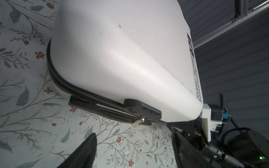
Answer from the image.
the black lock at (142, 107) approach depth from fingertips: 5 centimetres
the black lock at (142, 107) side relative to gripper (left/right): Right
